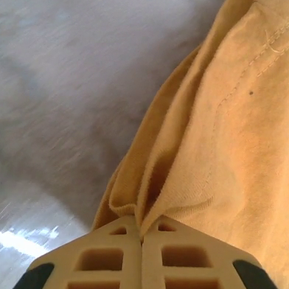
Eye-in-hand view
To aim at the fabric at column 259, row 117, where should the TCP go, across and up or down? Answer in inches. Roughly is fine.
right by 2 in, up by 1 in

please estimate depth for the fabric at column 259, row 117
Answer in inches. Roughly is fine.
about 5 in

